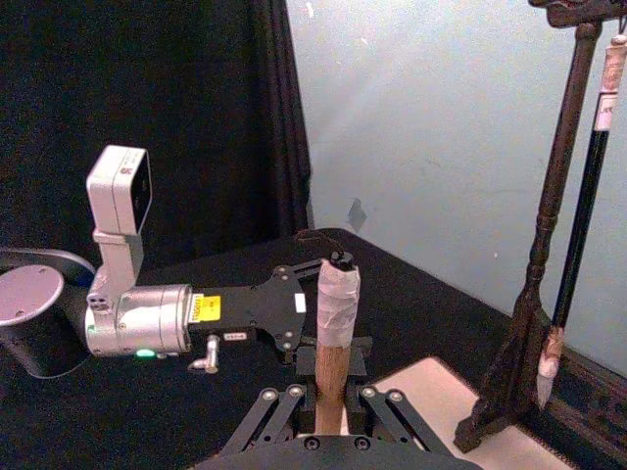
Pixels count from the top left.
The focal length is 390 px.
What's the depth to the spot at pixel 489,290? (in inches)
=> Roughly 21.3 inches from the viewpoint.
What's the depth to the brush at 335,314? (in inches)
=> Roughly 4.8 inches from the viewpoint.
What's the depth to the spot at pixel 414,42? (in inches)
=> Roughly 21.8 inches from the viewpoint.
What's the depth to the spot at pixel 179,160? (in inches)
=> Roughly 32.8 inches from the viewpoint.
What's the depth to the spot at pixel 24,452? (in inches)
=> Roughly 14.2 inches from the viewpoint.
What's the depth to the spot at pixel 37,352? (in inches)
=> Roughly 11.5 inches from the viewpoint.
